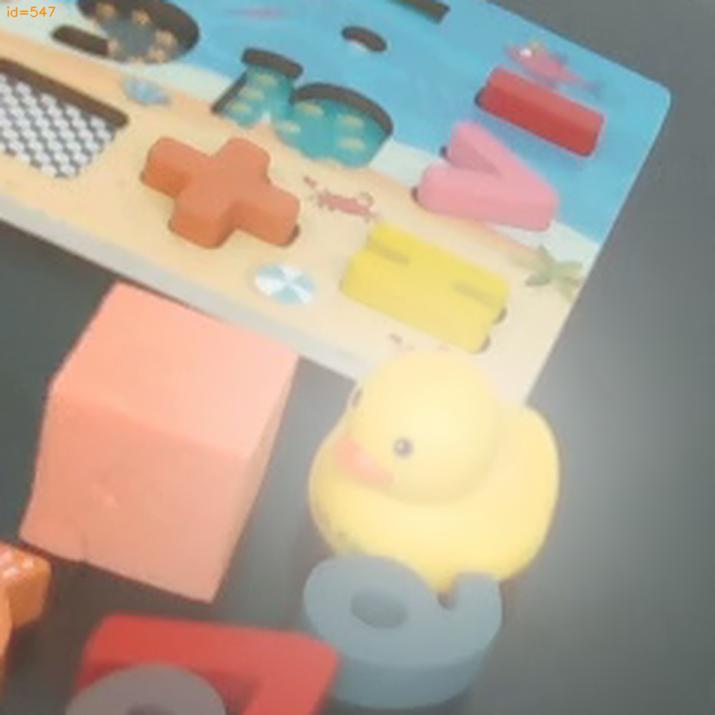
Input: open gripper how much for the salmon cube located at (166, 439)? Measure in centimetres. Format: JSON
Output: {"value_cm": 3.8}
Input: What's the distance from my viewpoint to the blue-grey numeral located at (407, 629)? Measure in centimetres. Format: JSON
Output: {"value_cm": 32.8}
